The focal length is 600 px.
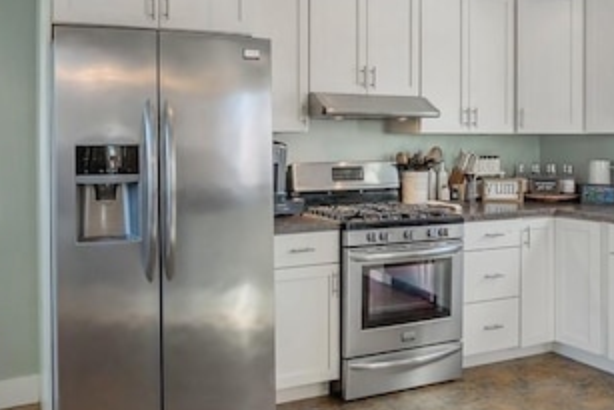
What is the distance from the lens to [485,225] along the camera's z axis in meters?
3.65

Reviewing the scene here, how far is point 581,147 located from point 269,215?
2695mm

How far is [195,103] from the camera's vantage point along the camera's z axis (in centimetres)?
251

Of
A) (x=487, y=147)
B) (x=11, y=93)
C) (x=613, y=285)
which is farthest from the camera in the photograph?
(x=487, y=147)

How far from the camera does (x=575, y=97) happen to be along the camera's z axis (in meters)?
4.12

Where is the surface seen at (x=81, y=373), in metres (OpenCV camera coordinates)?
(-0.91, 0.67, 2.40)

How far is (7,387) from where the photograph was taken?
120 inches

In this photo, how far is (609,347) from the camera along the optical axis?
3674mm

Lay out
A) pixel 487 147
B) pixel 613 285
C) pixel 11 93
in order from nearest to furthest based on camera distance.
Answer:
pixel 11 93
pixel 613 285
pixel 487 147

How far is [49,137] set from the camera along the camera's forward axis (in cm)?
239

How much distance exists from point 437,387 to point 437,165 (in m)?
1.41

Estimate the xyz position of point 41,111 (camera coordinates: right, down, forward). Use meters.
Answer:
(-1.28, -0.45, 2.75)

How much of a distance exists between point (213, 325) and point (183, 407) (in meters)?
0.36

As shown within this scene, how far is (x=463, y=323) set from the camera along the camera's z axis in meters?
3.62

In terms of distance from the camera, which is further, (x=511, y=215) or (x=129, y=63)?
(x=511, y=215)

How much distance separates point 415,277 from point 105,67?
199cm

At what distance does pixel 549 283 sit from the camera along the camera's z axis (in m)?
3.90

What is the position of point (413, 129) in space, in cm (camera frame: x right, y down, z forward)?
(67, -51, 401)

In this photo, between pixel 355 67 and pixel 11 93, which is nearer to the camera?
pixel 11 93

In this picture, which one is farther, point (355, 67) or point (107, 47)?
point (355, 67)

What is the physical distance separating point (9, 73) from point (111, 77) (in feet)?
3.13

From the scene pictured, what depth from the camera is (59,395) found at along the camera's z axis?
2.37 metres

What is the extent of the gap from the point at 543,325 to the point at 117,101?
290cm
